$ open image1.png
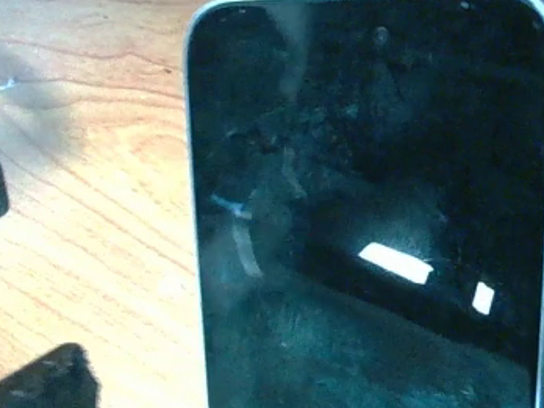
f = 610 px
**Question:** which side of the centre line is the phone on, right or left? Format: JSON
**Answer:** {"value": "right"}

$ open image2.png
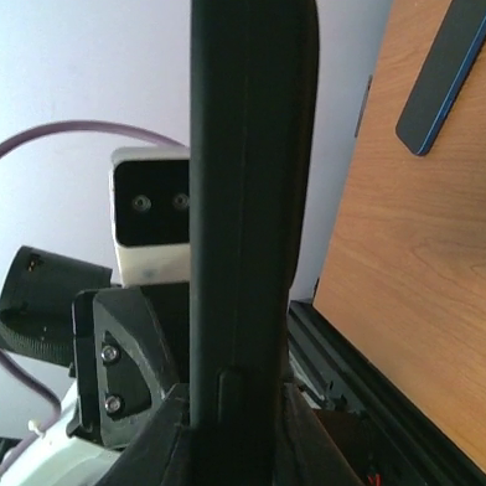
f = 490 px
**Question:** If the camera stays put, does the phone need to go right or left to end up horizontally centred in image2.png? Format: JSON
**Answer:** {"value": "left"}

